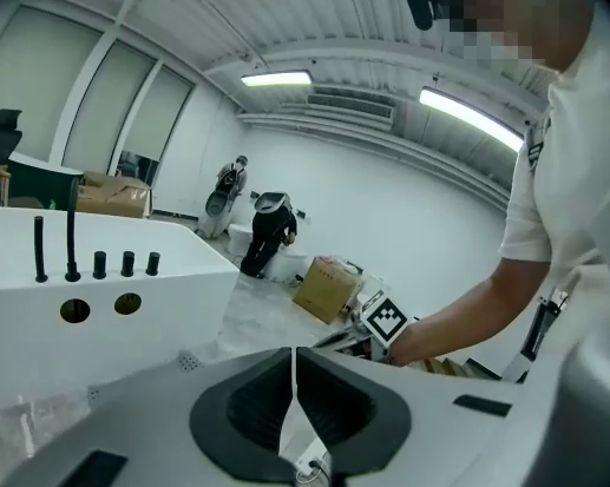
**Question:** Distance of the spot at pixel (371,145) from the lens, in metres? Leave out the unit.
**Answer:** 2.58

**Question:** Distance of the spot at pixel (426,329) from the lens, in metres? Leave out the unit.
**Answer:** 0.26

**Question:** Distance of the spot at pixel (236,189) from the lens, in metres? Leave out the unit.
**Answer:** 2.85

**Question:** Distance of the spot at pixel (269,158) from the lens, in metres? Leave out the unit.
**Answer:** 3.37

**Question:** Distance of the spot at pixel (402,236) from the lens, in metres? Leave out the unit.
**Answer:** 2.43

